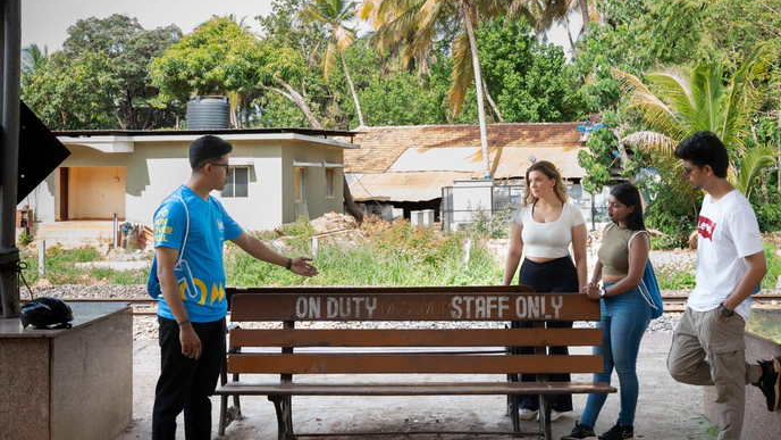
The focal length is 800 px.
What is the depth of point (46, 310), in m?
4.531
